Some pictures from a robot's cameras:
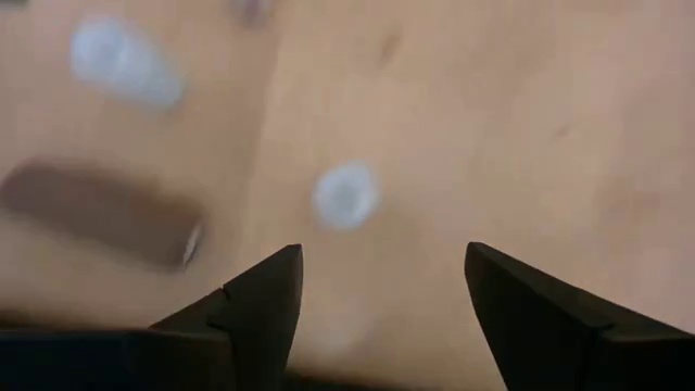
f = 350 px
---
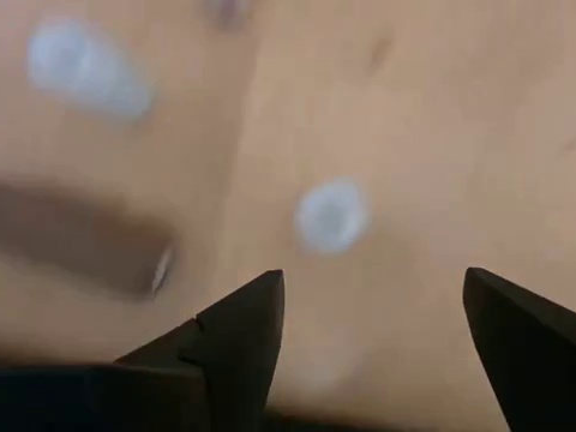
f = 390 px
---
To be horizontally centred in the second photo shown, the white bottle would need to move right.
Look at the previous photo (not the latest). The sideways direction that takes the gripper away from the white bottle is right.
